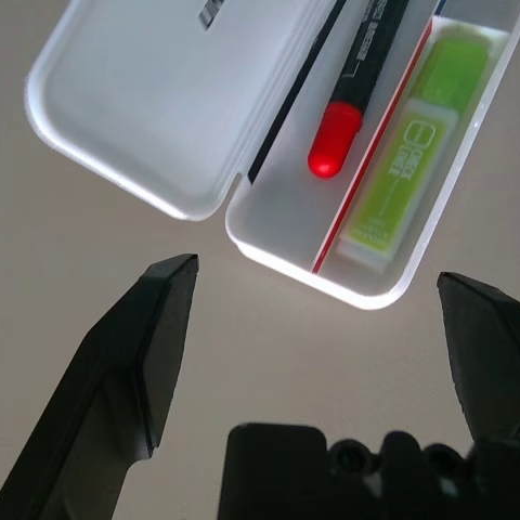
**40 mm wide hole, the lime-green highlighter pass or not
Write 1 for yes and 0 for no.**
1

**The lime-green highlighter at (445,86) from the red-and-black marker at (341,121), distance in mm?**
Looks like 48 mm.

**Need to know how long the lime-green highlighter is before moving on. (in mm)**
It's 116 mm long.

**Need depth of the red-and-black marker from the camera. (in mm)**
Roughly 197 mm.

